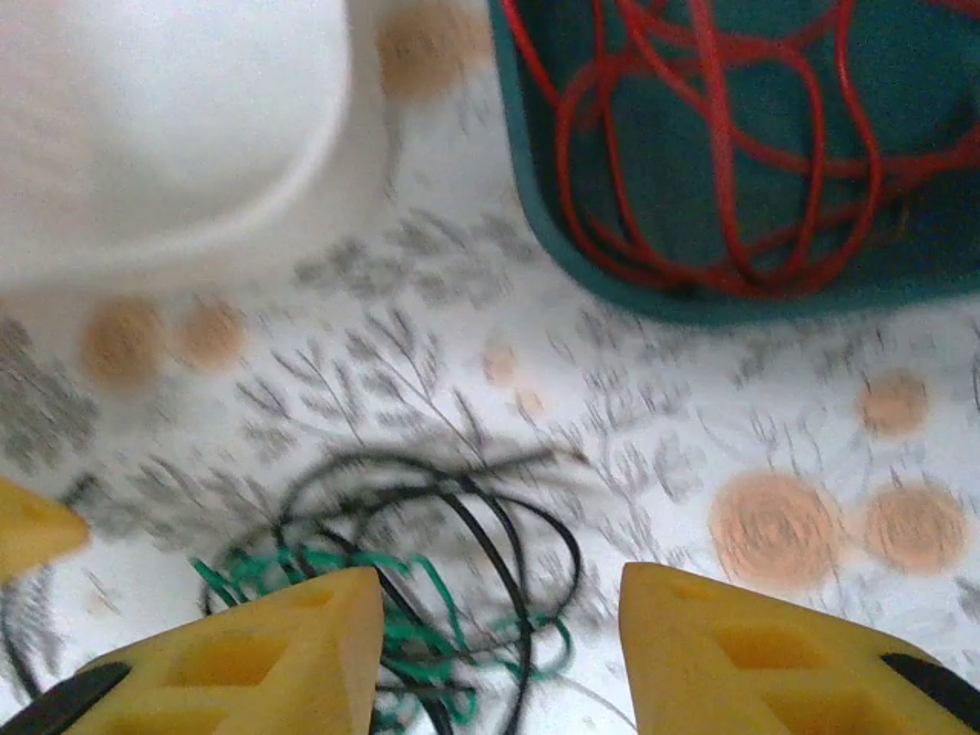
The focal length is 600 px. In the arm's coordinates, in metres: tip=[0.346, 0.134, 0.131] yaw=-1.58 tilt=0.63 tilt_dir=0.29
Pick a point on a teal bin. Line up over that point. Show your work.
Teal bin: at (913, 49)
Going straight down, the gripper lands at: (566, 523)
Gap right in the image ≈ 0.120 m
Gap up in the image ≈ 0.153 m
Image right, in the arm's axes = (cos(yaw), sin(yaw)) = (cos(-1.58), sin(-1.58)) = (-0.009, -1.000)
Image up, in the arm's axes = (-sin(yaw), cos(yaw)) = (1.000, -0.009)
Move = gap right × image right + gap up × image up = 0.120 × (-0.009, -1.000) + 0.153 × (1.000, -0.009) = (0.152, -0.121) m
Target = tip + move = (0.346, 0.134) + (0.152, -0.121) = (0.498, 0.013) m
Length of the move = √(0.152² + (-0.121)²) = 0.194 m
Lined up already (within 0.02 m)? 0.194 ≥ 0.02, so no
